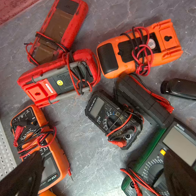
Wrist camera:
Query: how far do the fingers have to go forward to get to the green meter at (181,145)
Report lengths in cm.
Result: 10.5 centimeters
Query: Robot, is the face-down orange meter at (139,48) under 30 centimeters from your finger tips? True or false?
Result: True
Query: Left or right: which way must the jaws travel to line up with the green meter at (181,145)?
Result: Right
